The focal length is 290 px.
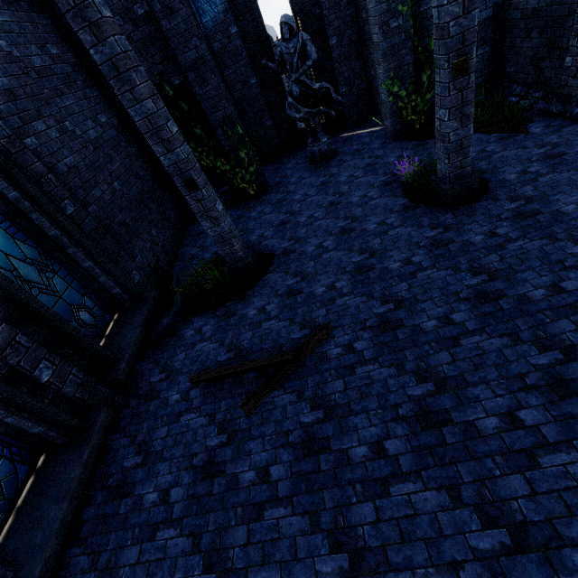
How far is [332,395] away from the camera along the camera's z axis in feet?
13.6

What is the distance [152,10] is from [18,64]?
354 centimetres

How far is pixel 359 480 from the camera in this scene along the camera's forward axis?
3.32m

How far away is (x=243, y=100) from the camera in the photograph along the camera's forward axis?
10977 mm

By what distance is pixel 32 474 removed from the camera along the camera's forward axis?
13.8 feet

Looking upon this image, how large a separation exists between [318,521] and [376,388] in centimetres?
168

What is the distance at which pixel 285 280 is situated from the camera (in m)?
6.41

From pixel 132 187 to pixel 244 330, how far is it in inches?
224

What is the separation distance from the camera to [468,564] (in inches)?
102

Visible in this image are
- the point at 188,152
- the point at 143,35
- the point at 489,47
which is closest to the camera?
the point at 188,152

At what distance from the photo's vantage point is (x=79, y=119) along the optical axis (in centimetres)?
699

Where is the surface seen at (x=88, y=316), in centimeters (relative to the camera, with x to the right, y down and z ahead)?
(-412, 57, 595)

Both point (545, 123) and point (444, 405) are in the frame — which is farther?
point (545, 123)

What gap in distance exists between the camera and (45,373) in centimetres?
438

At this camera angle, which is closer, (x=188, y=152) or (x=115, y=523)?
(x=115, y=523)

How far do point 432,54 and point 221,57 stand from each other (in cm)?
685

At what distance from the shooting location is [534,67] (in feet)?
24.3

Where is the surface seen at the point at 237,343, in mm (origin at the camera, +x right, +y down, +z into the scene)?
(-984, 1053, 5570)

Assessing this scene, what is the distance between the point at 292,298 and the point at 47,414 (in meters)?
4.24

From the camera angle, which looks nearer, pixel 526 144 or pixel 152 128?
pixel 152 128

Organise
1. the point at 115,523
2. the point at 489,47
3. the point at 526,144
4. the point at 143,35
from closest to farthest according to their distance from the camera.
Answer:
the point at 115,523 < the point at 526,144 < the point at 143,35 < the point at 489,47

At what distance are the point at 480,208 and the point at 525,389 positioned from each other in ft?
12.6

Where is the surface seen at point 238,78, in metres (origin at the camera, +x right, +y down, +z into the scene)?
(-1.82, -7.67, 10.52)
